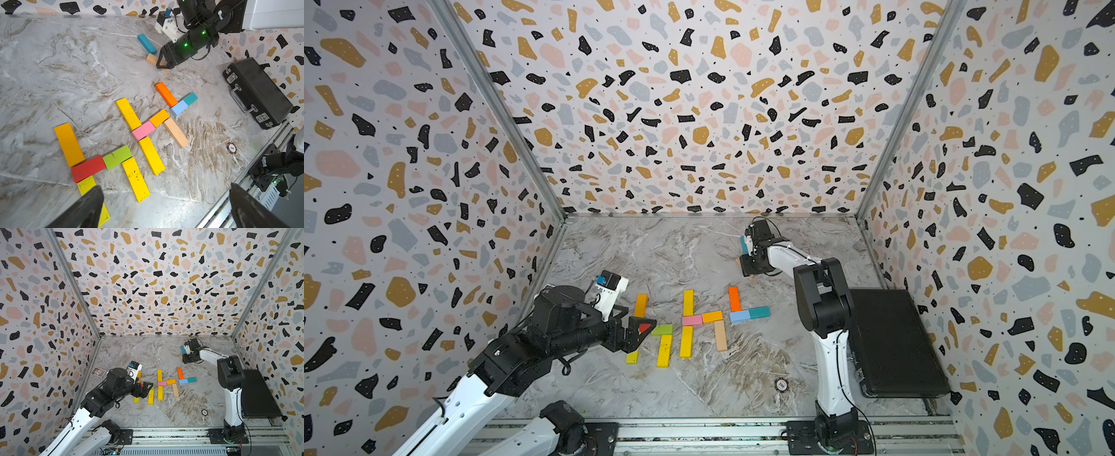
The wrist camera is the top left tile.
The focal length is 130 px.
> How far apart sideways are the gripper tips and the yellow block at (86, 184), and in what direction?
6.3 in to the left
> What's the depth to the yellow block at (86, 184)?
10.2 in
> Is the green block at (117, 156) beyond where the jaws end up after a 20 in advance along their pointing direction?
nope
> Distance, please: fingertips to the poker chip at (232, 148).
16.5 in
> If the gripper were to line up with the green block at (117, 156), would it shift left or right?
left
